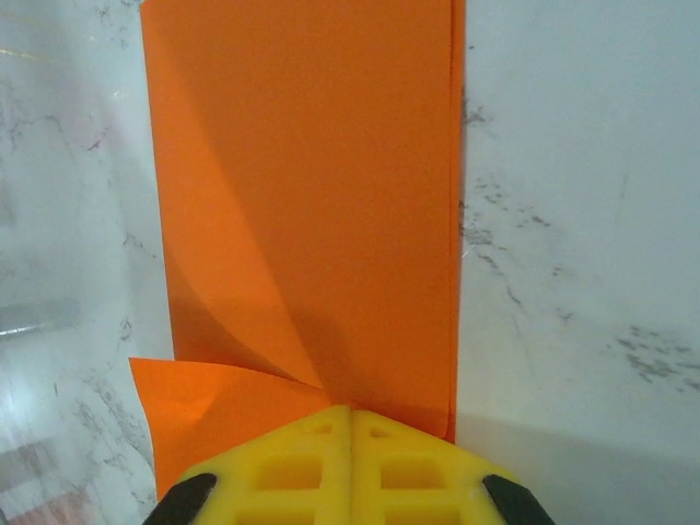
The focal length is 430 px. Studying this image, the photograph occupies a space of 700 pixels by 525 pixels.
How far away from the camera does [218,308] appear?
120mm

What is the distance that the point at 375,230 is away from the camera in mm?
82

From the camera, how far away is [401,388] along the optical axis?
0.275 ft

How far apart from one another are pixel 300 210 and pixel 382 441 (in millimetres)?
50

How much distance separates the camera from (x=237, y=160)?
0.105m

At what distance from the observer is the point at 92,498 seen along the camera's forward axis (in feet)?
0.747

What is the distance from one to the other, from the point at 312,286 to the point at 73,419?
0.678 feet

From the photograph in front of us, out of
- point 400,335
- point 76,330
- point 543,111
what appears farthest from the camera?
point 76,330

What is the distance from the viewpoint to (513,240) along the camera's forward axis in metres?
0.067

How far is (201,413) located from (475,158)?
109 millimetres

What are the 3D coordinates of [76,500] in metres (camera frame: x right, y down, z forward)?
(-0.160, 0.137, 0.249)

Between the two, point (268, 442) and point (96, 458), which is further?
point (96, 458)

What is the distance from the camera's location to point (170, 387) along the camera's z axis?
13.3cm

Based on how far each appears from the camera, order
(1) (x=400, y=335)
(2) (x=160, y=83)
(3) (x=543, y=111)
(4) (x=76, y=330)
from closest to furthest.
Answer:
(3) (x=543, y=111) → (1) (x=400, y=335) → (2) (x=160, y=83) → (4) (x=76, y=330)

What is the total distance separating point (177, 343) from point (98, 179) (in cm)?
7.5

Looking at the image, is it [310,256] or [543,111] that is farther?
[310,256]

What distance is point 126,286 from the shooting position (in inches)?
6.33

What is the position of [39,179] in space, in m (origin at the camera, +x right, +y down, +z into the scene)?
(-0.151, -0.042, 0.207)

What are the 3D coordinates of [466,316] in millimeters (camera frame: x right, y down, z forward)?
(20, 9, 74)

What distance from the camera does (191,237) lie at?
124 millimetres

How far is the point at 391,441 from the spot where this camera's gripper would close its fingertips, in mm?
20

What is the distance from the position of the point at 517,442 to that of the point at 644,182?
4.5cm

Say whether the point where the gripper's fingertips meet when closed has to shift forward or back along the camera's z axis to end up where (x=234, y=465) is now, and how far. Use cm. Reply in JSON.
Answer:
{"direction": "back", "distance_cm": 2.7}

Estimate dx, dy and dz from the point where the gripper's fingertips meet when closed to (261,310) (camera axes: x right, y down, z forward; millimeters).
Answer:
(-23, -25, 15)

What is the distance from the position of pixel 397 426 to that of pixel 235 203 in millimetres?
65

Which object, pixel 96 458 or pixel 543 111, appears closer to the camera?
pixel 543 111

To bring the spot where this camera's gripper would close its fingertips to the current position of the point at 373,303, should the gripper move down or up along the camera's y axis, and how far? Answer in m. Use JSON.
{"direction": "up", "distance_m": 0.029}
